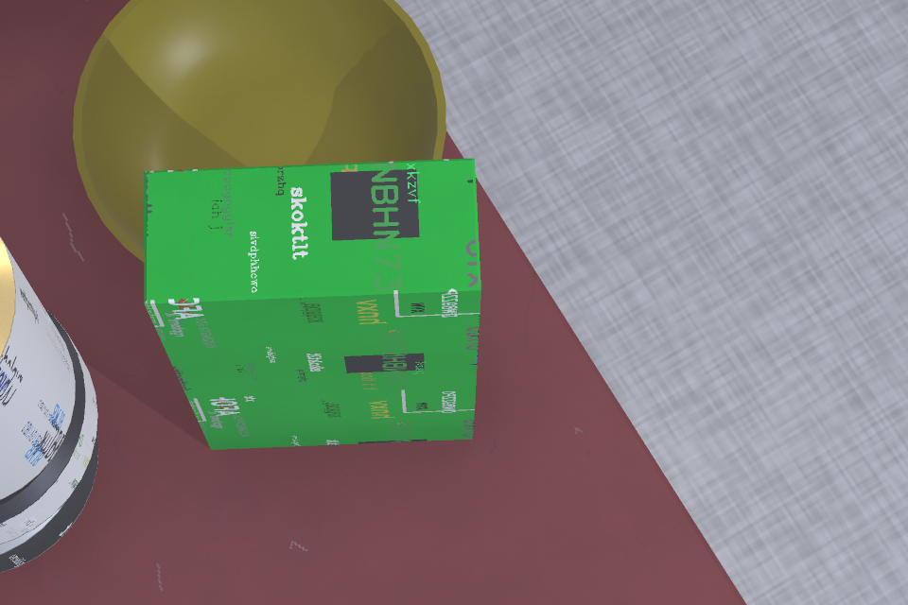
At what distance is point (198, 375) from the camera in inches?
26.40

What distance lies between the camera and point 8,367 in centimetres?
60.6

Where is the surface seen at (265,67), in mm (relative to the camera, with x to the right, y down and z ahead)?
(-69, -86, 804)

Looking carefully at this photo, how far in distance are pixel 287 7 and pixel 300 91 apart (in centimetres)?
3.1

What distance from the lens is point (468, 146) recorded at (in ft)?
5.906

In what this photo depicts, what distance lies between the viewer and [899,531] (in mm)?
1711

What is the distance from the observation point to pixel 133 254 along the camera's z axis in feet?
2.465

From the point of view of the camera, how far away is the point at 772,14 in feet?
6.018

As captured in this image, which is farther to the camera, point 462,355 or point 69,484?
point 69,484

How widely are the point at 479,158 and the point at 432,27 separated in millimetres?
121

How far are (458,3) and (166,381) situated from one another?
3.614 feet

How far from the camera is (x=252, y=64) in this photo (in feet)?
2.640

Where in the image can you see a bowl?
[250,94]

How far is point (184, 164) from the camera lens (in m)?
0.793

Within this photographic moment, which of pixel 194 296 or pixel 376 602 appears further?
pixel 376 602

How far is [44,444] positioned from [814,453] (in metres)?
1.131

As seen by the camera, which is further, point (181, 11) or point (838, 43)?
point (838, 43)

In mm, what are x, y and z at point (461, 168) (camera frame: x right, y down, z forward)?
(2, -37, 607)
